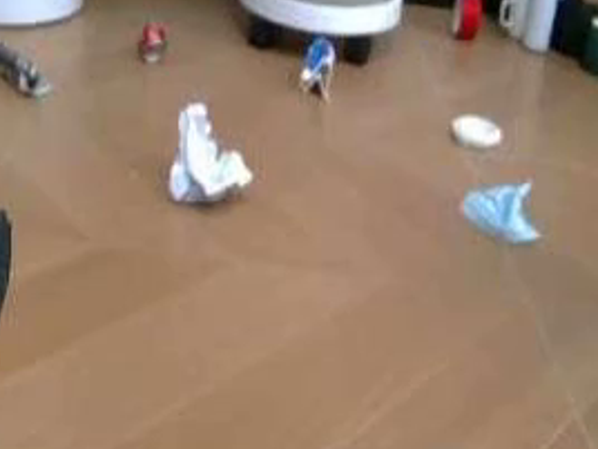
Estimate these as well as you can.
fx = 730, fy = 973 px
> Is the wad near (204, 157) farther from the camera than the surface at (344, 387), or is it the other way around?
the wad near (204, 157)
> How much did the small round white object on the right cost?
The photo can't show its price.
> What is the true 3D distance from the surface at (358, 139) to the wad near (204, 157)?
approximately 0.365 m
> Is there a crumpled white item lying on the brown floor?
Yes, a crumpled white item is lying on the floor.
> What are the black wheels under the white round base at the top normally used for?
They are normally used to let the thing they're attached to roll across the floor.
